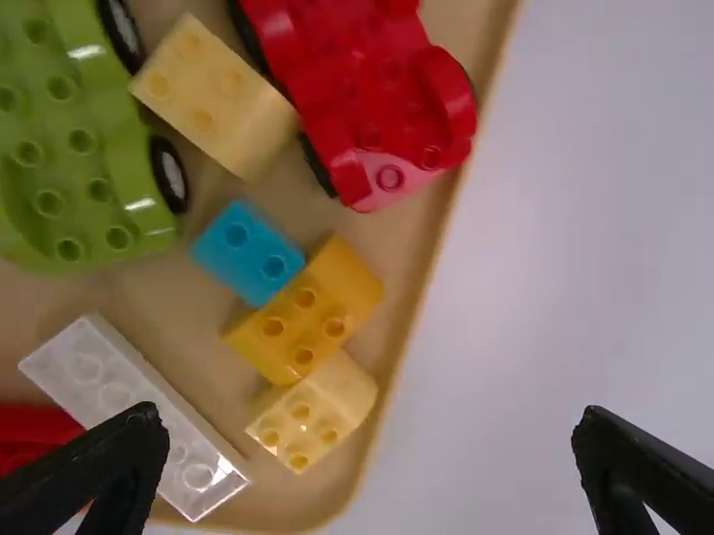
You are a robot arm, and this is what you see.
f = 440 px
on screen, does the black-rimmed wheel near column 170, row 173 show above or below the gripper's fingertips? above
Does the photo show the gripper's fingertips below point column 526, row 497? no
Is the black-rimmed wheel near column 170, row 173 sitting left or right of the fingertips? left
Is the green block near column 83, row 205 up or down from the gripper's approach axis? up
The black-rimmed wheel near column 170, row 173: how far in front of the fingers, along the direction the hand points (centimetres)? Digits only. 8.1
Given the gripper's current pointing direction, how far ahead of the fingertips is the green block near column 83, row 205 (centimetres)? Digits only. 6.9
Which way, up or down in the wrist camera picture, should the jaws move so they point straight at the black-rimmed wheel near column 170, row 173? up
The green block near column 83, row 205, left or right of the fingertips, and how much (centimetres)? 9.5 to the left
